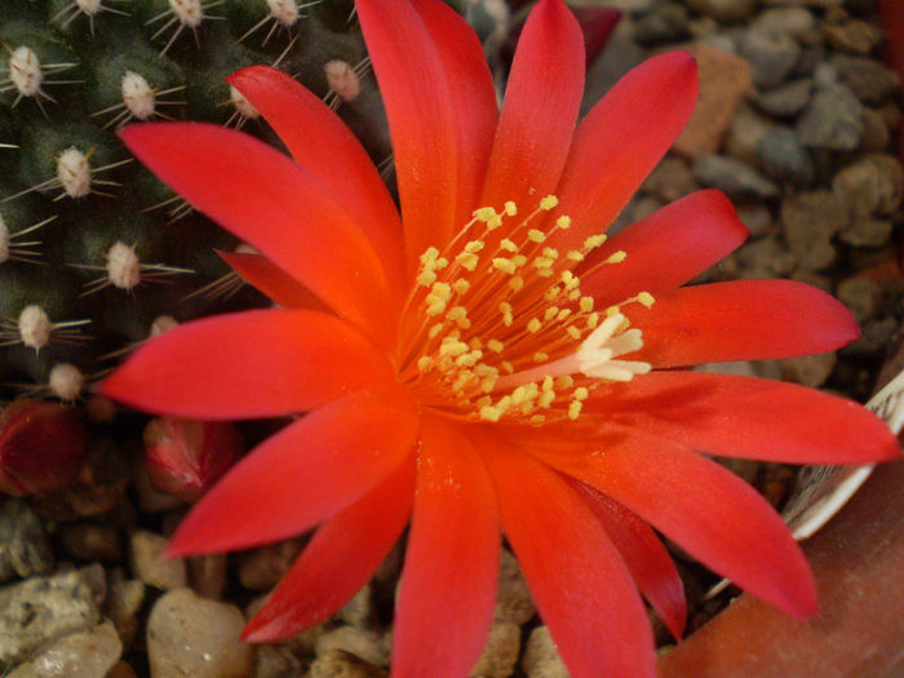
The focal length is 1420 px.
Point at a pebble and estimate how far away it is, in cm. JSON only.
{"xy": [713, 100], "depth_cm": 12.5}
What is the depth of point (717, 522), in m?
0.079
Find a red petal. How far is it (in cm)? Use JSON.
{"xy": [747, 419], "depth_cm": 8.3}
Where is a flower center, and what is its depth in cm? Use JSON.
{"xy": [513, 324], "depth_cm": 9.0}
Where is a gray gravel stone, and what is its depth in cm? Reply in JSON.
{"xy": [732, 177], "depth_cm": 12.0}
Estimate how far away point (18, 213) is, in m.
0.084
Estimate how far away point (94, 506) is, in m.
0.094
